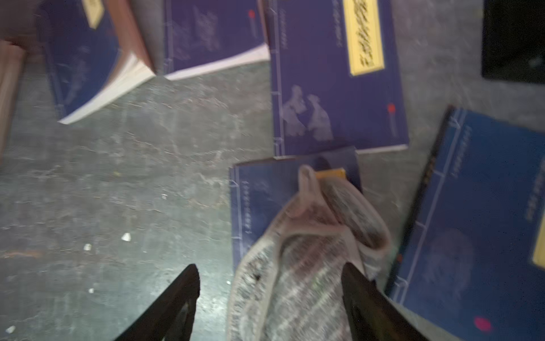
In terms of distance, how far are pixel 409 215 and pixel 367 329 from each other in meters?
0.151

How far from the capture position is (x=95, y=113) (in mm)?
249

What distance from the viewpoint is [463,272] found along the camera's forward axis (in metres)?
0.167

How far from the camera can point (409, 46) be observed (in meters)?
0.214

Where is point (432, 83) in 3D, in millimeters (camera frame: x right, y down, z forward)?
(176, -86, 205)

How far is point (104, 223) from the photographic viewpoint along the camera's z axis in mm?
223

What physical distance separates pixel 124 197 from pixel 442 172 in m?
0.342

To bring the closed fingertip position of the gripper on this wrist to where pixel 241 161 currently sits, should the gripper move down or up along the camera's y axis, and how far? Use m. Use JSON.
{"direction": "up", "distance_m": 0.058}

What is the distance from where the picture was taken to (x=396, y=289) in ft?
0.569

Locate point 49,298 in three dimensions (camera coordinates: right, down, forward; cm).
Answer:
(-24.7, 13.6, 21.5)

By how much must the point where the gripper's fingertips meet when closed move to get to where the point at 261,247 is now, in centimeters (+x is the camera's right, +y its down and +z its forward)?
(-0.7, 1.3, 7.0)

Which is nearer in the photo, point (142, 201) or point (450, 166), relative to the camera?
point (450, 166)

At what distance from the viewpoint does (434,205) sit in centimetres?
18.1

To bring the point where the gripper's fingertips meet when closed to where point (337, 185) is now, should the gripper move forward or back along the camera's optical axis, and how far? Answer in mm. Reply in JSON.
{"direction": "forward", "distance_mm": 72}

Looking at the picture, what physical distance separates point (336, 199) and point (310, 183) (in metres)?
0.026

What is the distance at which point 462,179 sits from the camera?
18.0 centimetres

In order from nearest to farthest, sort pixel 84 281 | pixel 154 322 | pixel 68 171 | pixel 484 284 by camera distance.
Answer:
1. pixel 154 322
2. pixel 484 284
3. pixel 84 281
4. pixel 68 171

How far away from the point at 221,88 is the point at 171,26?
0.106 meters

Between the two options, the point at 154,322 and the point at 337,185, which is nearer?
the point at 154,322

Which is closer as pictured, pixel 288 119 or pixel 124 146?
pixel 288 119

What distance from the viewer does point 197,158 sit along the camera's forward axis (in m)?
0.223

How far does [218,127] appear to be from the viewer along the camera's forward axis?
0.227 meters

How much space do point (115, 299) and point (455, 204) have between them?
0.356m

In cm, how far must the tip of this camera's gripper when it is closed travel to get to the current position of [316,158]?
12.1

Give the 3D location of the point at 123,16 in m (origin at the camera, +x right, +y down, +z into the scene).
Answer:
(-0.178, -0.173, 0.232)

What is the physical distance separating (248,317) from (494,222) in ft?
0.750

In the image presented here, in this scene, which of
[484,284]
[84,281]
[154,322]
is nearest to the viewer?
[154,322]
